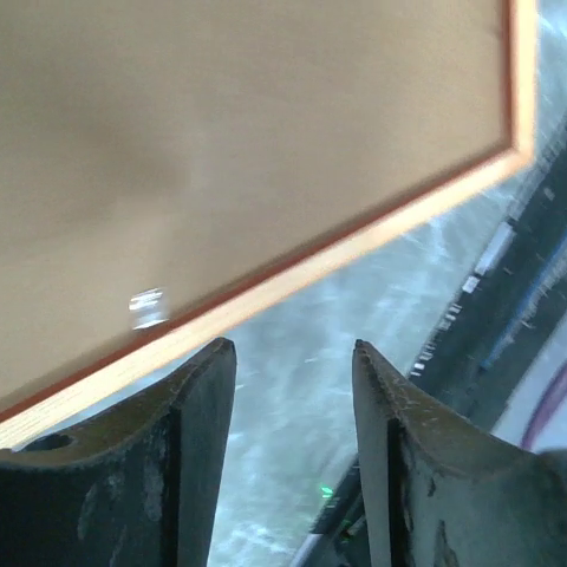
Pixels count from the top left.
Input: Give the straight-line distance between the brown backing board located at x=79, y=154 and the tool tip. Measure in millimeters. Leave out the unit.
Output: 100
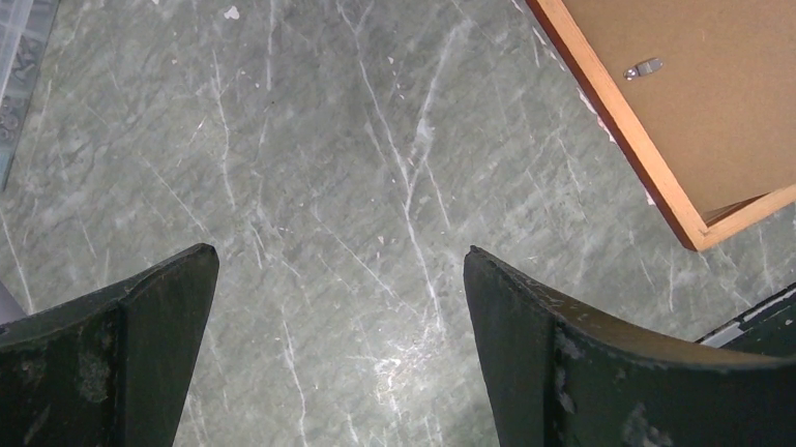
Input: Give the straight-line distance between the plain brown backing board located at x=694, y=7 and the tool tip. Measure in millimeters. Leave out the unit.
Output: 339
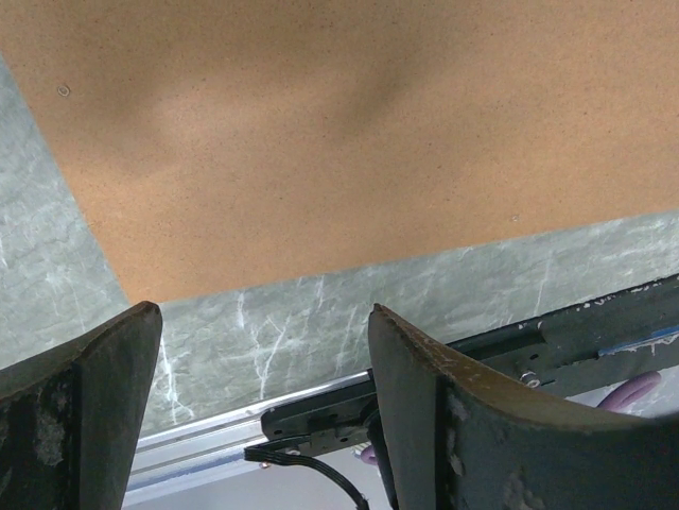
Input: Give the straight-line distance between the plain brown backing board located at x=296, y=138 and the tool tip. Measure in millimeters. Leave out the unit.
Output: 74
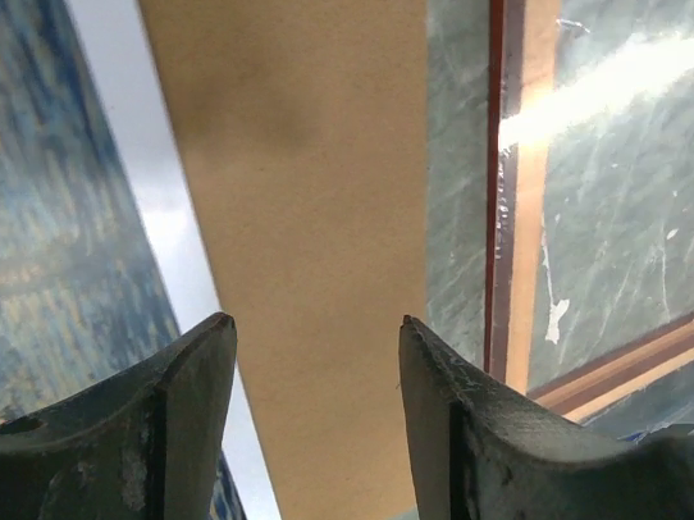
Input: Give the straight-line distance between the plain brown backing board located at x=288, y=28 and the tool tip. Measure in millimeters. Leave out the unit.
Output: 87
